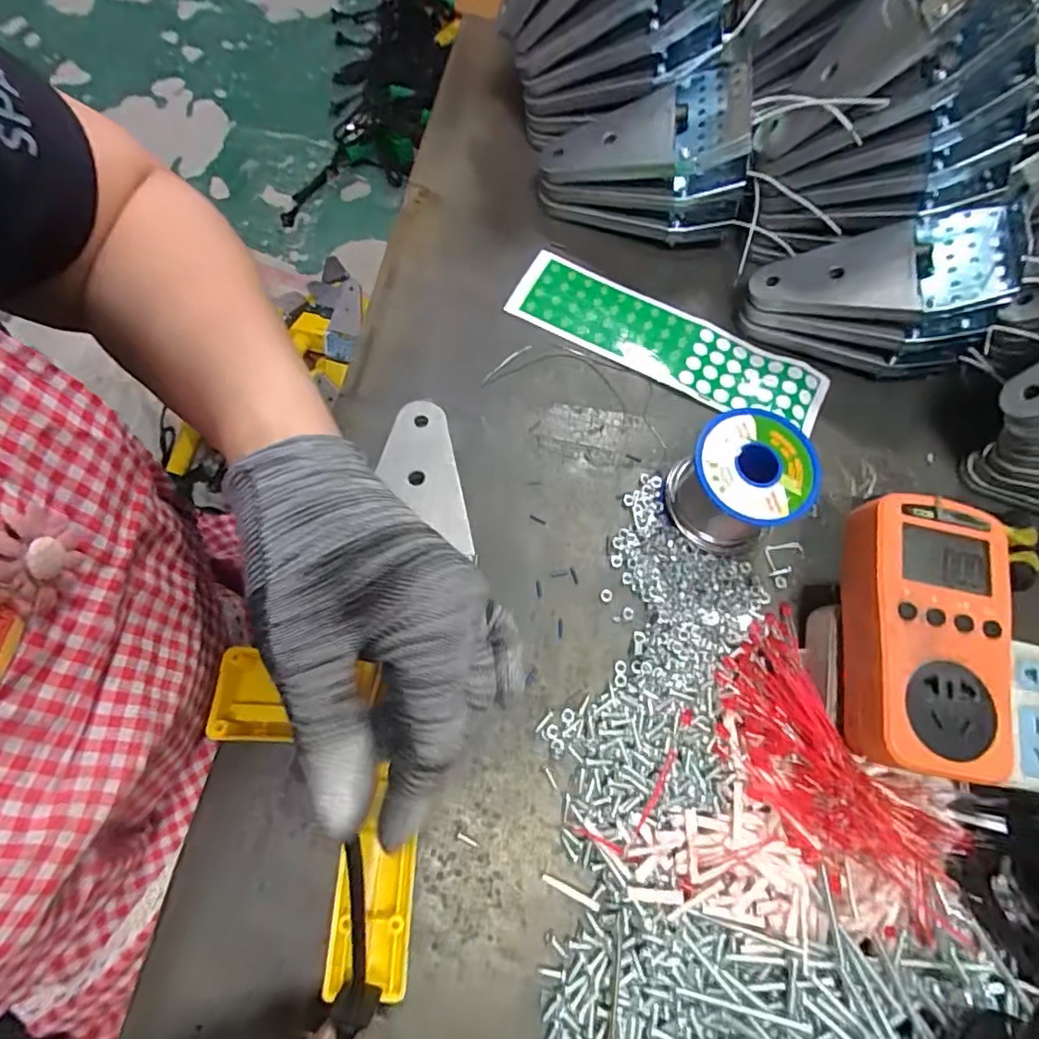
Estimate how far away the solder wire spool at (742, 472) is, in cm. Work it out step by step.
Endpoints: (664, 482), (821, 482)
Actual size ≈ 8.9 cm
Apparent size = 821 − 664 = 157 px
Focal length ≈ 570 px
Distance = focal length × actual size ÷ apparent size = 570 × 8.9 ÷ 157 = 32.3 cm
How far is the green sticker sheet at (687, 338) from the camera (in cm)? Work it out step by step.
Endpoints: (518, 281), (818, 412)
Actual size ≈ 22.5 cm
Apparent size = √((818 − 518)² + (412 − 281)²) = 327 px
Distance = focal length × actual size ÷ apparent size = 570 × 22.5 ÷ 327 = 39.2 cm
